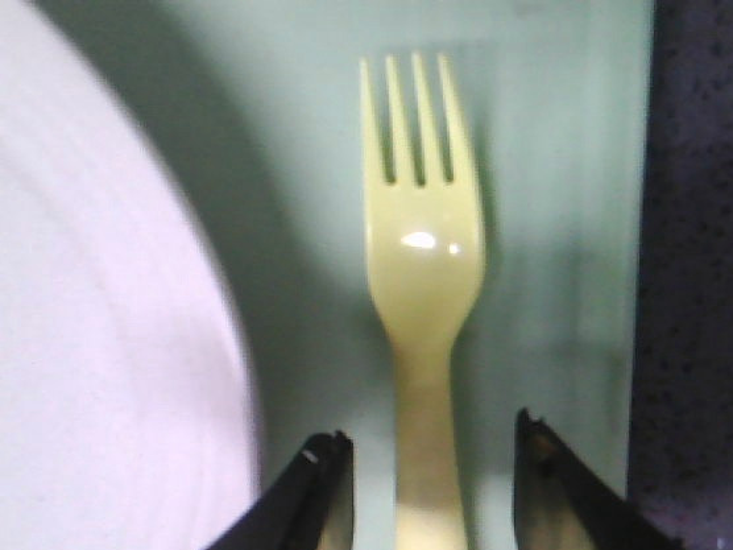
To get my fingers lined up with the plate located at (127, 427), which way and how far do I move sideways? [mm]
left 69 millimeters
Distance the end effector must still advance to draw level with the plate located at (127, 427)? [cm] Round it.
about 3 centimeters
